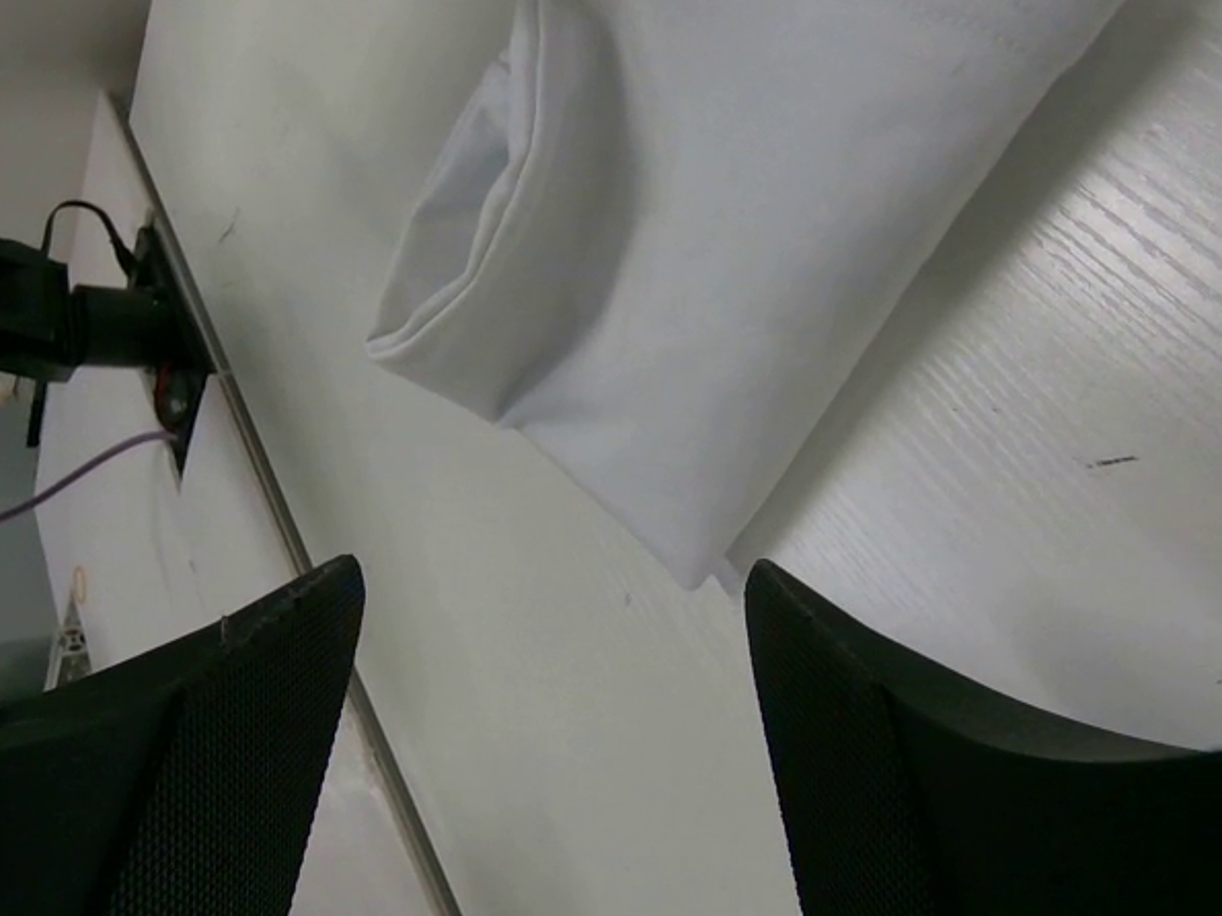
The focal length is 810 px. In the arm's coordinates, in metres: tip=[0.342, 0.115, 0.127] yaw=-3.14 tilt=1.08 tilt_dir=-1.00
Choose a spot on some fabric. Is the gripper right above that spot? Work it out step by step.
Fabric: at (695, 185)
Where the gripper would land: (848, 531)
Offset right in the picture: about -0.031 m
Offset up in the picture: about 0.097 m
Picture right, in the arm's axes = (cos(yaw), sin(yaw)) = (cos(-3.14), sin(-3.14)) = (-1.000, -0.002)
Picture up, in the arm's axes = (-sin(yaw), cos(yaw)) = (0.002, -1.000)
Move = offset right * picture right + offset up * picture up = -0.031 * (-1.000, -0.002) + 0.097 * (0.002, -1.000) = (0.031, -0.097) m
Target = tip + move = (0.342, 0.115) + (0.031, -0.097) = (0.373, 0.018) m
Distance to move = sqrt(0.031^2 + (-0.097)^2) = 0.102 m
Lined up (within 0.02 m)? 0.102 >= 0.02, so no
